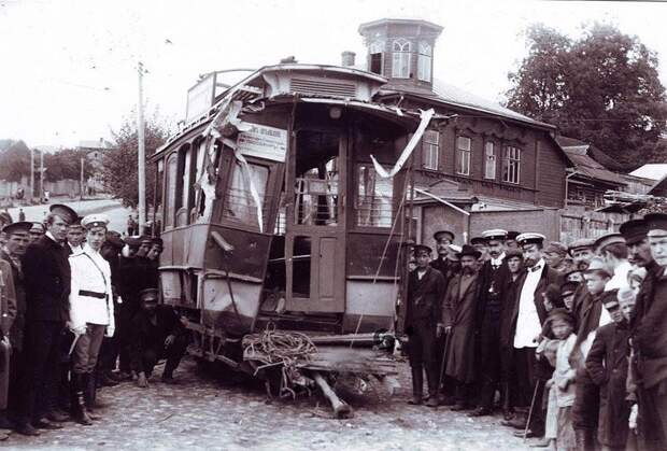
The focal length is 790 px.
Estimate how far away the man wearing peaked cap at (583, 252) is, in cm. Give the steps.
Edge pixels: (581, 238), (581, 270)
True span ≈ 28.9 cm
Span in pixels = 270 − 238 = 32 px
Distance from the camera = focal length × true span / span in pixels = 790 × 28.9 / 32 = 713.5 cm
